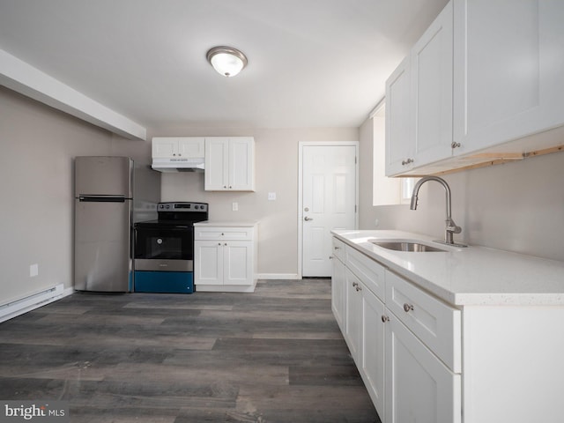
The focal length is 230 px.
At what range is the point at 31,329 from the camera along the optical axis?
204 centimetres

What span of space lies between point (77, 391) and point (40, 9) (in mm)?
2374

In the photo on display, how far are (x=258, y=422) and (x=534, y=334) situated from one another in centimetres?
124

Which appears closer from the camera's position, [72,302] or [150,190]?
[72,302]

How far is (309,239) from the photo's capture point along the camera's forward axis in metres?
3.51

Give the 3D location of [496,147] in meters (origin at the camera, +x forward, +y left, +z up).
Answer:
(0.92, -0.87, 0.26)

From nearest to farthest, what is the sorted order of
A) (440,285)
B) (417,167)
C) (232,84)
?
(440,285) < (417,167) < (232,84)

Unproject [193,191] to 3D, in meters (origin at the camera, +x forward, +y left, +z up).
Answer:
(3.54, 1.38, 0.31)

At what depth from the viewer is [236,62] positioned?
184 centimetres

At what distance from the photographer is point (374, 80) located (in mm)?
2223

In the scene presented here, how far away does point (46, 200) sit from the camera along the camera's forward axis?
2.59 meters

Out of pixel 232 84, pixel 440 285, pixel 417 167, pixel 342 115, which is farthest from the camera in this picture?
pixel 342 115

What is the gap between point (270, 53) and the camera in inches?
71.5

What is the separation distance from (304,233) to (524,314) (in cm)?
293

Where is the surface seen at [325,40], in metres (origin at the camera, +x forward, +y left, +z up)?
(1.68, -0.32, 1.27)

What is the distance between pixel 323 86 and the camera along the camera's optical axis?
2.33 m

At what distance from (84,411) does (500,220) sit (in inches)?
96.3

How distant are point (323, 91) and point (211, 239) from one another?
2192 millimetres

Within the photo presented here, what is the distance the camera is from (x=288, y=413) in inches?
48.1

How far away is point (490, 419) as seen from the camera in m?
0.58

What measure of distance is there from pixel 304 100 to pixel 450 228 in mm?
2033

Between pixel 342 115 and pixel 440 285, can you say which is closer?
pixel 440 285

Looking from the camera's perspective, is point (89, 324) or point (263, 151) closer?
point (89, 324)
